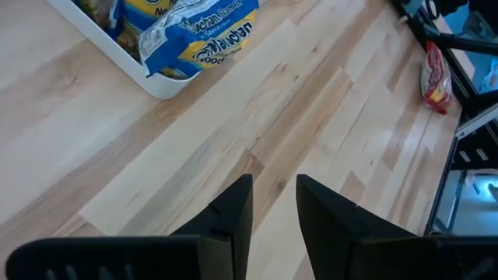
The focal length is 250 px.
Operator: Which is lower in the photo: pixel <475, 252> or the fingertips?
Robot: pixel <475, 252>
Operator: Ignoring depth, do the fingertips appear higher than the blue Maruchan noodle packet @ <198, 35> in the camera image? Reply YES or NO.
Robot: NO
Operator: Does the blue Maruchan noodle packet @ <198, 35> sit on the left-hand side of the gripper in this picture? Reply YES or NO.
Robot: YES
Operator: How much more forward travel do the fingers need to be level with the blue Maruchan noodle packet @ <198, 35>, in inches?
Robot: 5.4 in
